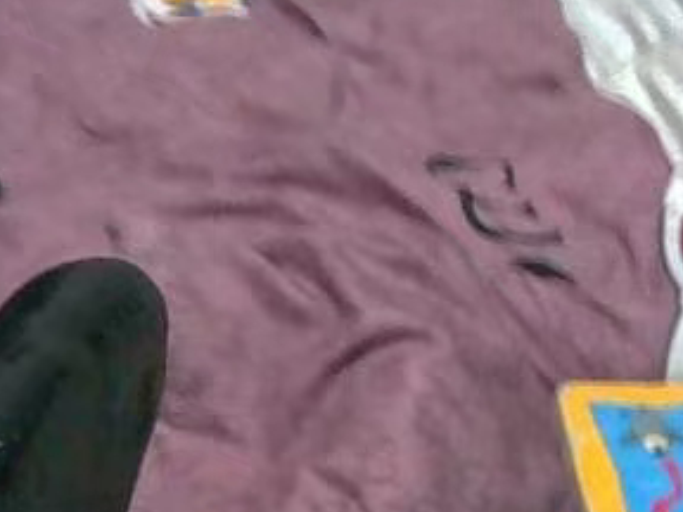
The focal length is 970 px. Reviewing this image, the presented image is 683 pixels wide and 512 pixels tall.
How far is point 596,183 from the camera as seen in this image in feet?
1.390

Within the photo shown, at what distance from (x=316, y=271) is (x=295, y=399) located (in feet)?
0.162

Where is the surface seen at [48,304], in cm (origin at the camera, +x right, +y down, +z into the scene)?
(-2.6, 0.4, 8.8)

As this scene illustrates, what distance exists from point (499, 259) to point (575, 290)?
0.033 m

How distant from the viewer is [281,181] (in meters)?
0.447

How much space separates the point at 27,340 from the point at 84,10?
2.013 ft

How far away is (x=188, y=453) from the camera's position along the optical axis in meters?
0.304

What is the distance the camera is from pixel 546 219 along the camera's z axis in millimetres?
414

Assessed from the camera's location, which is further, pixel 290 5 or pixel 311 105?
pixel 290 5

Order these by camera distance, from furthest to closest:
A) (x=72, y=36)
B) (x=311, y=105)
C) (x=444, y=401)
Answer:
(x=72, y=36)
(x=311, y=105)
(x=444, y=401)

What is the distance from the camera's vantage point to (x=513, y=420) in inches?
11.73

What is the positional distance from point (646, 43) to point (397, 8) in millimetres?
166

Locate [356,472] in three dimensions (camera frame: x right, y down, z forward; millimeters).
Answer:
(4, 60, 266)

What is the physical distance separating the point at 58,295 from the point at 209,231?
0.349 metres

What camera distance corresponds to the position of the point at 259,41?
594 mm

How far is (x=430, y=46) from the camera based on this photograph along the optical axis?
0.577 meters

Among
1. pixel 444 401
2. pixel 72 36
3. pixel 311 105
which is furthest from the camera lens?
pixel 72 36

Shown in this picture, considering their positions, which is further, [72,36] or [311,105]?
[72,36]

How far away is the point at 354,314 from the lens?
0.312m

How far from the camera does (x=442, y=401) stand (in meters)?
0.282

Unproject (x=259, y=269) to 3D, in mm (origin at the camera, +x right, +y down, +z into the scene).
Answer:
(-28, 5, 337)

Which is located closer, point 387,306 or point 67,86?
point 387,306

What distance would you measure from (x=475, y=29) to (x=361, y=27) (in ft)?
0.232
